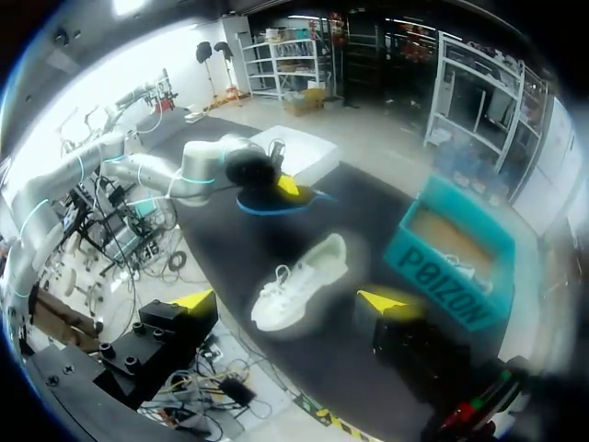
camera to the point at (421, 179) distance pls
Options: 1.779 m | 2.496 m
1.779 m
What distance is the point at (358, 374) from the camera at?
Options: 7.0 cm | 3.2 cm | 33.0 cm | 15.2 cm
33.0 cm
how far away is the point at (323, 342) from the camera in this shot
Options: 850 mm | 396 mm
396 mm
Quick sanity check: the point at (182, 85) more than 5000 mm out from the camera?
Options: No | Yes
No
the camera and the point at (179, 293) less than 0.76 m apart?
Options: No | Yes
No
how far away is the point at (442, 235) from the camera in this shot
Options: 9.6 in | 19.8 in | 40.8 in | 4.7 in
19.8 in
